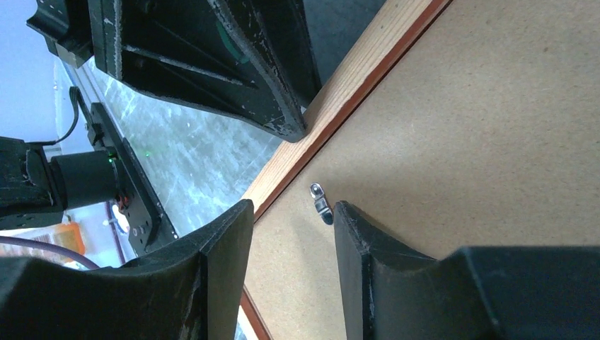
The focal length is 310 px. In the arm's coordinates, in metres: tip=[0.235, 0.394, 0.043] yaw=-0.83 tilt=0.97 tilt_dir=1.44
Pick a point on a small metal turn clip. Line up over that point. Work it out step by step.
Small metal turn clip: pixel (318, 193)
Spot straight below the gripper: (317, 199)
Gap right in the image ≈ -0.001 m
Gap up in the image ≈ 0.004 m
Image right, in the arm's axes = (cos(yaw), sin(yaw)) = (cos(-0.83), sin(-0.83)) = (0.675, -0.738)
Image up, in the arm's axes = (-sin(yaw), cos(yaw)) = (0.738, 0.675)
Move = gap right × image right + gap up × image up = -0.001 × (0.675, -0.738) + 0.004 × (0.738, 0.675) = (0.002, 0.003) m
Goal = tip + move = (0.235, 0.394) + (0.002, 0.003) = (0.237, 0.397) m
Distance to move = √(0.002² + 0.003²) = 0.004 m
Lined up before the move (within 0.02 m)? 0.004 < 0.02, so yes
